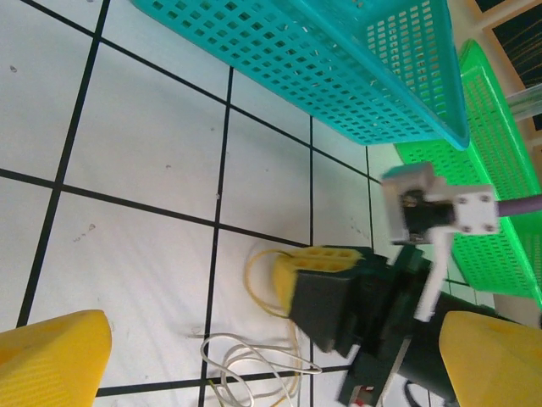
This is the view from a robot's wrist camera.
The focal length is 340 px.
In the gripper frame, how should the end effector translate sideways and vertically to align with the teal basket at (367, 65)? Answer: right: 6.2 cm, then up: 5.7 cm
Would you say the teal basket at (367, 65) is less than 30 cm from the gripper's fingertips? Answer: yes
